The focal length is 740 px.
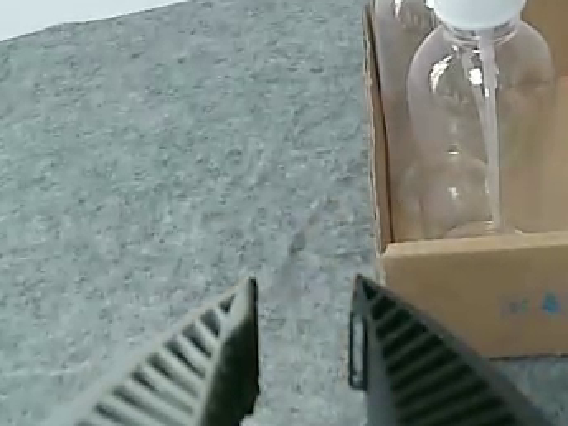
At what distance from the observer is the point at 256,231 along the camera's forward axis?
0.32 metres

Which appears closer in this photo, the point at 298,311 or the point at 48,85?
the point at 298,311

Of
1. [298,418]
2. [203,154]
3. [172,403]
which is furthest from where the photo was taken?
[203,154]

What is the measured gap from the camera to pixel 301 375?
266 millimetres

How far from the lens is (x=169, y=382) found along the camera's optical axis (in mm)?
101

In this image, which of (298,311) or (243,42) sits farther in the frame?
(243,42)

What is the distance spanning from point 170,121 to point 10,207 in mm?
84

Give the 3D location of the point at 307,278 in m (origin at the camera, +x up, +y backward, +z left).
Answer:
(-0.026, -0.296, -0.010)

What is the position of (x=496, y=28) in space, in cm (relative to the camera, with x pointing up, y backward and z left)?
(5.1, -20.2, -5.9)

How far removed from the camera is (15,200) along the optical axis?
35.9cm

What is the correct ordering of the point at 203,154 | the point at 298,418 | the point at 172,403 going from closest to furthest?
the point at 172,403 → the point at 298,418 → the point at 203,154

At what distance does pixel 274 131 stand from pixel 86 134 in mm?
97

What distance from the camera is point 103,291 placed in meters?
0.31

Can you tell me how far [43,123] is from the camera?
395 mm

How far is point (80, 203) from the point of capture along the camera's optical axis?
0.35m

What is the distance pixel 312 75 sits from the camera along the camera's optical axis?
38.9 cm

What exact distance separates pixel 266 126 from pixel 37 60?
0.16 m

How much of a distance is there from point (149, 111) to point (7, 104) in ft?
0.28

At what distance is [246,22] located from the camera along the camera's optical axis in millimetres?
429

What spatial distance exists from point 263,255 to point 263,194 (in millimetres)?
34

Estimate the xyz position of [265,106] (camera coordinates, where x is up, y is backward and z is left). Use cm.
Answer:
(5.4, -37.4, 1.0)

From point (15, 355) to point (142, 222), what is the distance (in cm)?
7.4

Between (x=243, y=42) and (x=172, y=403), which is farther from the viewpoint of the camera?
(x=243, y=42)
